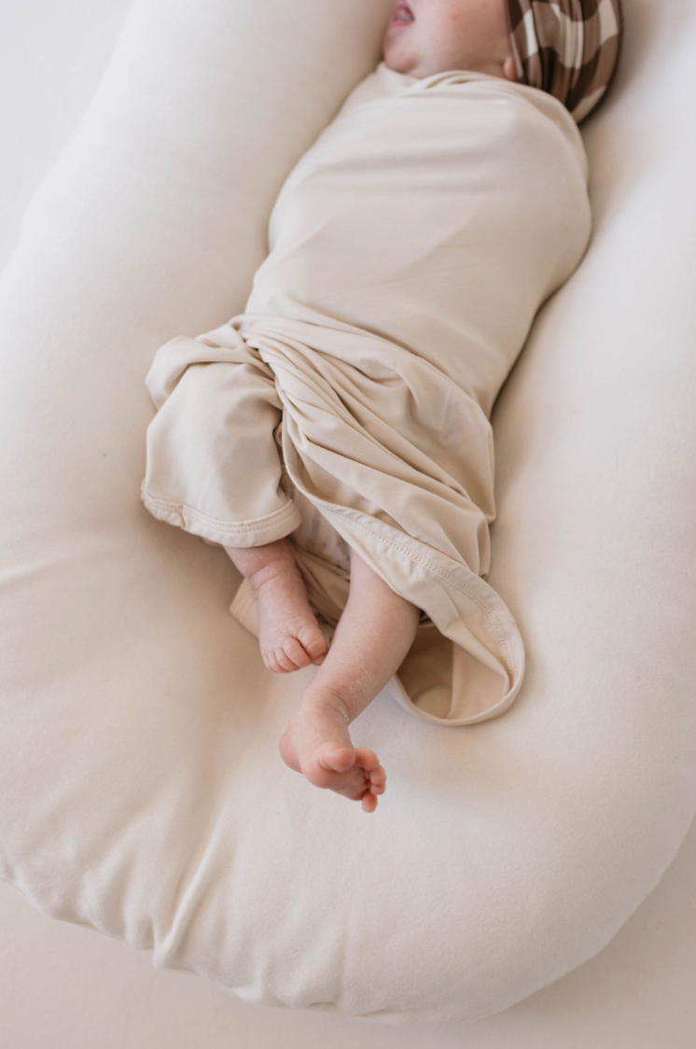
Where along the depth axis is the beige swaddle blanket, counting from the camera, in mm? approximately 659 mm
